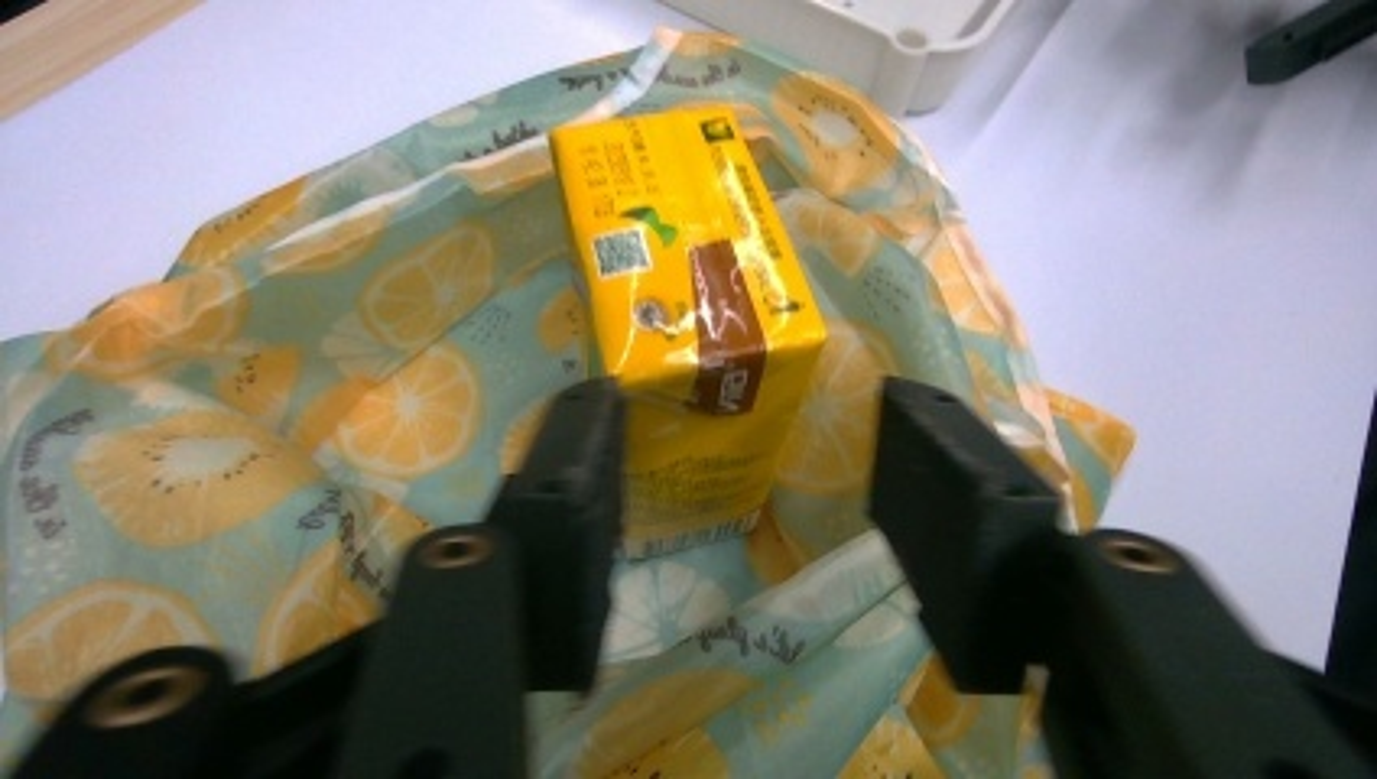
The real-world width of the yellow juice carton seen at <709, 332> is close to 4 cm.
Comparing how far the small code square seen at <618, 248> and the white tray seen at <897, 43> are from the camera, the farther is the white tray.
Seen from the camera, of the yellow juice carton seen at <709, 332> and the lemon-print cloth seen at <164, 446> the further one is the lemon-print cloth.
